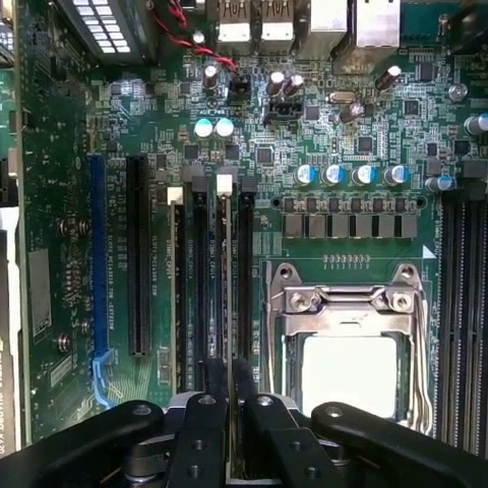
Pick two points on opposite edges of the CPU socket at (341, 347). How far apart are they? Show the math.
True span: about 7.5 cm
Edge pixels: (264, 348), (428, 347)
Span in the image = sqrt((428 - 264)^2 + (348 - 347)^2) = 164 px
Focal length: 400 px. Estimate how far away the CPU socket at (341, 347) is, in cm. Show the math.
Depth = focal length * true span / span in the image = 400 * 7.5 / 164 = 18.3 cm
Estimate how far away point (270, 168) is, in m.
0.18
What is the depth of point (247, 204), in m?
0.17
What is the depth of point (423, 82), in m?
0.18
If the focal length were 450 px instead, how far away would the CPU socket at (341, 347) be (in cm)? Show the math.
Depth = focal length * true span / span in the image = 450 * 7.5 / 164 = 20.6 cm
